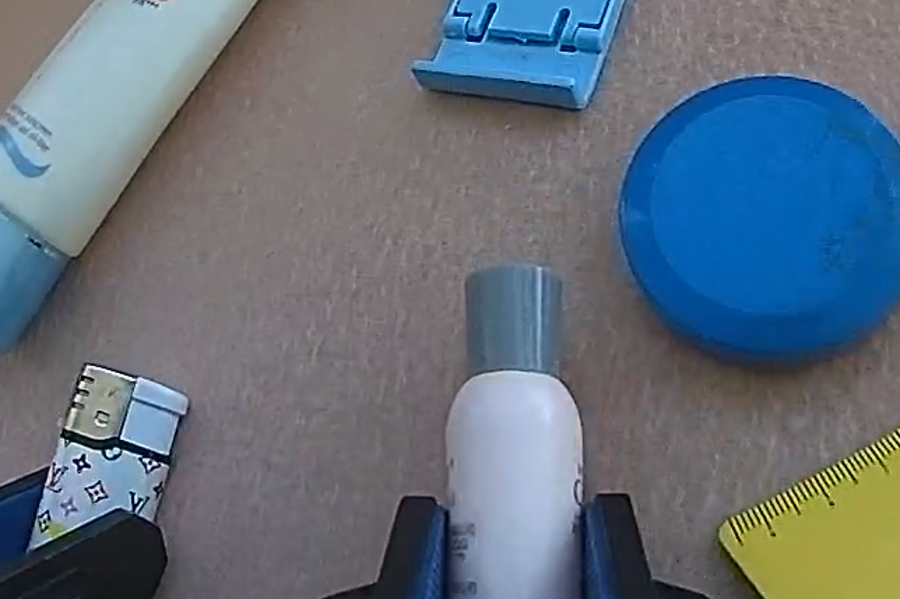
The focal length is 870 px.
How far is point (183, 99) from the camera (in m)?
0.188
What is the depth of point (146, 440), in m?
0.159
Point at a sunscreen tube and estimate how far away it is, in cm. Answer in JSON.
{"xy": [76, 134], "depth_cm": 17.3}
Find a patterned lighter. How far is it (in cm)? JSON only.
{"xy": [115, 443], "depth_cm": 15.6}
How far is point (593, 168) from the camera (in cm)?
15.9
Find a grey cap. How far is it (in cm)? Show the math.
Location: (510, 298)
Edges: (512, 263), (512, 369)
Span in the image = 369 - 263 = 106 px
Real span ~ 1.6 cm
Distance = focal length * real span / span in the image = 870 * 1.6 / 106 = 13.1 cm
